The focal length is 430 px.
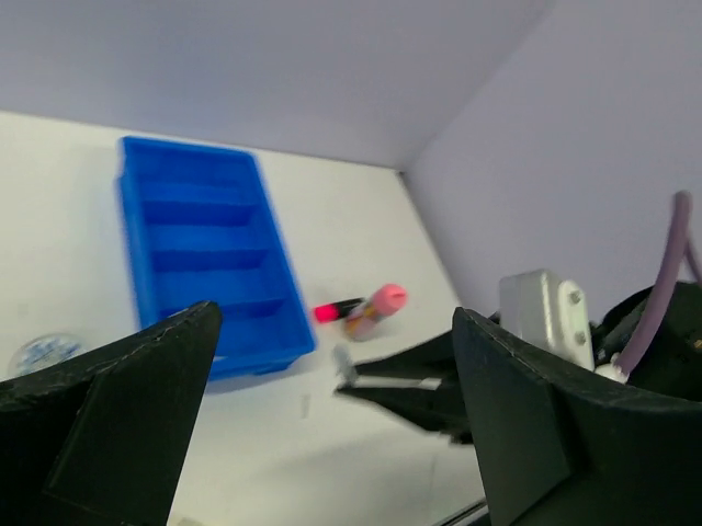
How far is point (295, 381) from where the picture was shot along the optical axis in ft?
2.01

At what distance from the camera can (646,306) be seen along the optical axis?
21.2 centimetres

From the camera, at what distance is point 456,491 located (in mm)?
653

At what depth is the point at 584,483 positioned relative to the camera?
0.07 meters

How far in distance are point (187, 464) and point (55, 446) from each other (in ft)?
1.58

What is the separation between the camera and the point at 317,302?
71.0cm

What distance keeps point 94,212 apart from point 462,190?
0.70 metres

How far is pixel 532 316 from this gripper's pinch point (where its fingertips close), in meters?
0.10

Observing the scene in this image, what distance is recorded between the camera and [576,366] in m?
0.09

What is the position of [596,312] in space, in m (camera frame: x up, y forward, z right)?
(-0.078, 0.724, 0.415)

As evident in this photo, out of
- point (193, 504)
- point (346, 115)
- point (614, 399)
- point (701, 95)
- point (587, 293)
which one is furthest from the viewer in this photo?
point (346, 115)

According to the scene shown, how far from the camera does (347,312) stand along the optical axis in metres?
0.72

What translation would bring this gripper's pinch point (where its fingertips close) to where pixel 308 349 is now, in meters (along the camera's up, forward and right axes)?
(-0.089, 0.405, -0.048)

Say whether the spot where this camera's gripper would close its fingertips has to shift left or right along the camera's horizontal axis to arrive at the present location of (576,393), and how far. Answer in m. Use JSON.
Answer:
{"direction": "right", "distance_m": 0.045}

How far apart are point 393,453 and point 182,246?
43.5 cm

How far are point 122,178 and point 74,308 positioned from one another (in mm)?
188

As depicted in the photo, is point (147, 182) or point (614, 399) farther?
point (147, 182)

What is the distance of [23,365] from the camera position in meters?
0.40

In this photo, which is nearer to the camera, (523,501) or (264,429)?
(523,501)

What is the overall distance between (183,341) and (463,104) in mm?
933

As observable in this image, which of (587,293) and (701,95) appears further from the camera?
(587,293)

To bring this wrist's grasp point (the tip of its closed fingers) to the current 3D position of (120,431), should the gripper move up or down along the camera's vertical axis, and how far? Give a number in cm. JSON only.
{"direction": "down", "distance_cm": 1.7}

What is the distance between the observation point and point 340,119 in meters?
0.85

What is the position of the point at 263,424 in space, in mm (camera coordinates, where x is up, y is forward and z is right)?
(-204, 555, -113)

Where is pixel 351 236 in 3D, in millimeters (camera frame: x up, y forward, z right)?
(60, 843, 1)

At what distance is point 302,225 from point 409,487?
46.3 cm

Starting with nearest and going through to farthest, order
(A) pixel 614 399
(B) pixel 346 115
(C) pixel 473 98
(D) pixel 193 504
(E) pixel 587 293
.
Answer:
(A) pixel 614 399 < (D) pixel 193 504 < (E) pixel 587 293 < (B) pixel 346 115 < (C) pixel 473 98
